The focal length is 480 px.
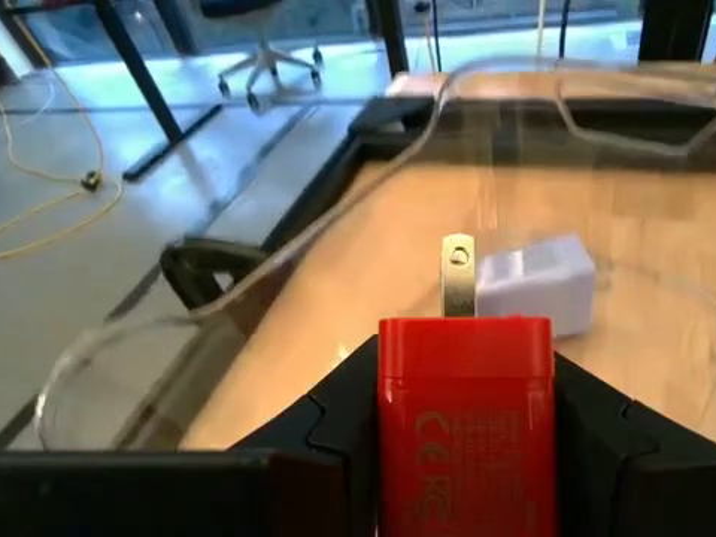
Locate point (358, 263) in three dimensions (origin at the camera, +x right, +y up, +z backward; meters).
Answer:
(0.001, 0.003, -0.316)

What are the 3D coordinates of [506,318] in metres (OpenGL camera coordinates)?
(0.023, -0.008, -0.071)

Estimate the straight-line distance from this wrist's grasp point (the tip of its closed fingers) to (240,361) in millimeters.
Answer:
194

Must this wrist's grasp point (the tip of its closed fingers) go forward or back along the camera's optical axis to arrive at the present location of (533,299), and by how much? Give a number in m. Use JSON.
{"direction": "forward", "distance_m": 0.098}

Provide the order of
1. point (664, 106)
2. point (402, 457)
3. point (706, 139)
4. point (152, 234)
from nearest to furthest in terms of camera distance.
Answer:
point (402, 457) < point (706, 139) < point (664, 106) < point (152, 234)

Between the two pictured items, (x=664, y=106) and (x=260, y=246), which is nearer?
(x=260, y=246)

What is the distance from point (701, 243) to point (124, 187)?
2513mm

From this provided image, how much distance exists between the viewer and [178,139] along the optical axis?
2.635 m

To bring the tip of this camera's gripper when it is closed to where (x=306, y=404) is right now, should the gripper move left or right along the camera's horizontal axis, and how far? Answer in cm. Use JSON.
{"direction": "left", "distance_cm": 2.8}

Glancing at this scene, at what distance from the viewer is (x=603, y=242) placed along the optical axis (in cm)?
27.5

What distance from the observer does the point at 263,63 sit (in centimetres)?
289.4

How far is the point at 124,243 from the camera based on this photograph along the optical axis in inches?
79.46

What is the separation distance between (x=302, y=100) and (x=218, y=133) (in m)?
0.476

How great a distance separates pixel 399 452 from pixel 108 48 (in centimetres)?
436.6

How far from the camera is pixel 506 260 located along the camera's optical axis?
0.216 m

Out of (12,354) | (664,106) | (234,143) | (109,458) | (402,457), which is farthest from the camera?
(234,143)

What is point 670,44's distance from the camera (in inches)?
21.38

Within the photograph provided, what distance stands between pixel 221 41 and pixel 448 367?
376.6 cm

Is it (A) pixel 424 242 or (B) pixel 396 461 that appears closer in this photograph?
(B) pixel 396 461

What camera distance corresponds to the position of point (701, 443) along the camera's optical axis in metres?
0.057

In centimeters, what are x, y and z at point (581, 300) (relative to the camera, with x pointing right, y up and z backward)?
(10.1, -1.5, -20.9)

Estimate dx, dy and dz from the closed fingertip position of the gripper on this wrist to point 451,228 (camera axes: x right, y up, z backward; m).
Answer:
(0.042, 0.046, -0.211)

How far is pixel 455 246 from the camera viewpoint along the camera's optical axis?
0.304 feet

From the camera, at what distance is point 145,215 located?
2144 millimetres

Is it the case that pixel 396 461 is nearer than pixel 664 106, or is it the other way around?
pixel 396 461

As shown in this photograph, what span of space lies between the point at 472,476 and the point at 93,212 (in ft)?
8.167

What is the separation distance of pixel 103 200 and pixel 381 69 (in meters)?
1.599
